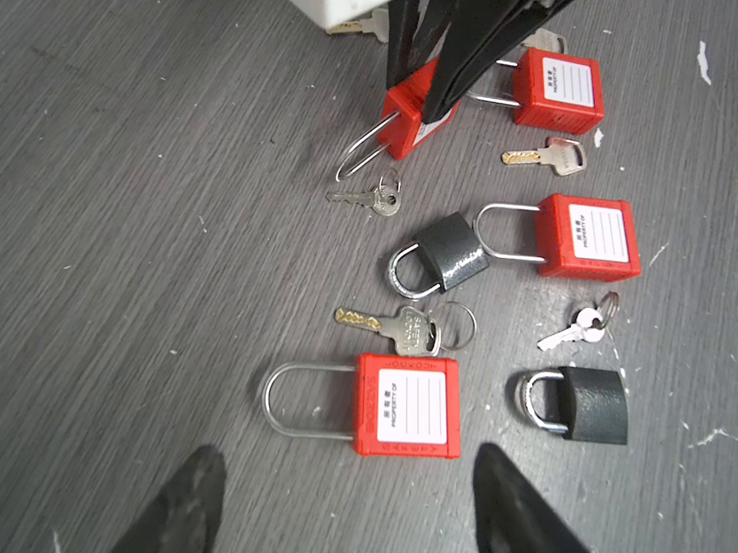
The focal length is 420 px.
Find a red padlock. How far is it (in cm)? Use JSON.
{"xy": [406, 389], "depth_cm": 18.5}
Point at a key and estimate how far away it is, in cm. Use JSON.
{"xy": [562, 153], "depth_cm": 25.5}
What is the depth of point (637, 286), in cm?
23.8
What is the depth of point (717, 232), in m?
0.256
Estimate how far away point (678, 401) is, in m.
0.222
